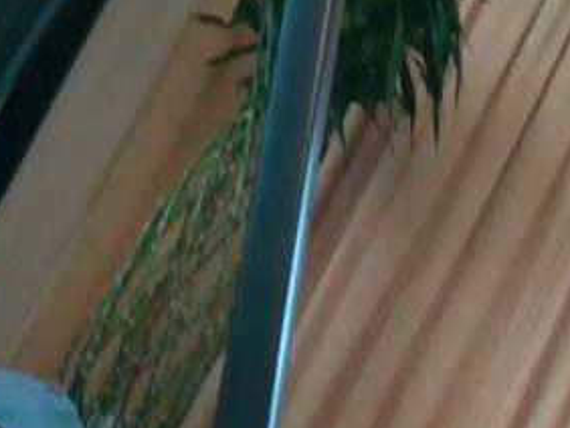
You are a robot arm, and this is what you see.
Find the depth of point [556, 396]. 2.07m.
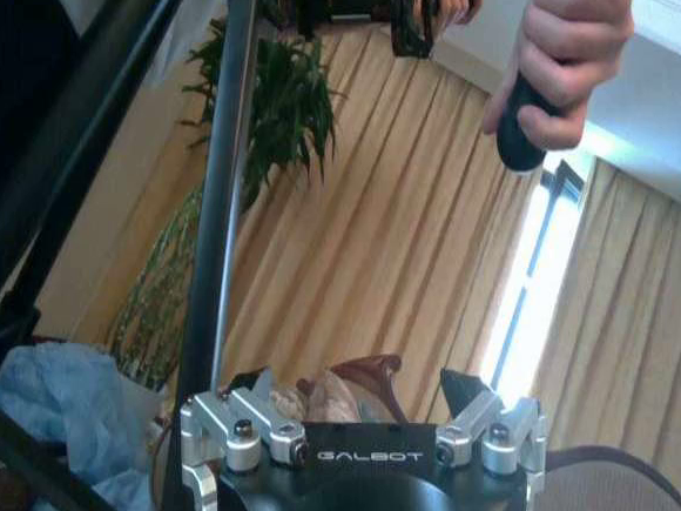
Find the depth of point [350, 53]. 2.72m.
